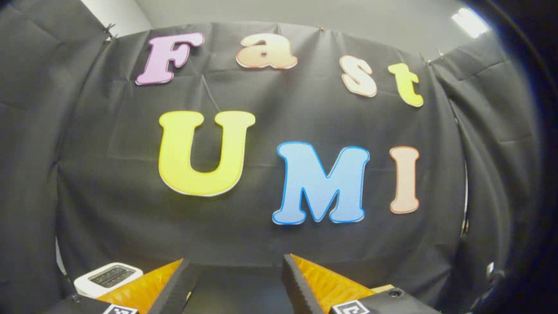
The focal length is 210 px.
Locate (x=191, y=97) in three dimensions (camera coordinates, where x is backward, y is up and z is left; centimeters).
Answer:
(-71.5, 27.1, 32.6)

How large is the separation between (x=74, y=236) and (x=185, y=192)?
0.59 meters

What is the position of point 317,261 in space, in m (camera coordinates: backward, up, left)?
(-0.673, -0.432, -0.167)

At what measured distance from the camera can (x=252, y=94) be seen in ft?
2.46

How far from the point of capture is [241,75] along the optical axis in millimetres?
755

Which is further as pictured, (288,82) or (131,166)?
(288,82)

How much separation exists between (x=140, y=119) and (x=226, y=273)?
2.336 ft

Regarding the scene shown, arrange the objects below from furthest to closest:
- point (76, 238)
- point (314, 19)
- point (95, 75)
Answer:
1. point (314, 19)
2. point (95, 75)
3. point (76, 238)

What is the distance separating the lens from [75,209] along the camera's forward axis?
0.49 m

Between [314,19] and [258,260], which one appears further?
[314,19]

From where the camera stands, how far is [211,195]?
25.62 inches

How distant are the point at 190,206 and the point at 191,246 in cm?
16.9

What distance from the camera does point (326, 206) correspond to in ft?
2.34

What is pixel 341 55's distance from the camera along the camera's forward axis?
82.6cm

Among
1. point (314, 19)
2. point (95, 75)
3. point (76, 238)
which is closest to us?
point (76, 238)

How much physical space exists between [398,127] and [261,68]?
668 millimetres

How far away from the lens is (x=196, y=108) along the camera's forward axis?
2.324ft

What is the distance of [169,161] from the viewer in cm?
63.7

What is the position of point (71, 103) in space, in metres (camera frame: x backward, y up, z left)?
(-0.533, 0.306, 0.895)

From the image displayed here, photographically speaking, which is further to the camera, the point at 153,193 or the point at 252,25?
the point at 252,25

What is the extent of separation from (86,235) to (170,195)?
458 millimetres

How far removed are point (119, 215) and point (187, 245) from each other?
29.4 cm

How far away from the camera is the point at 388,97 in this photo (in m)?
0.83
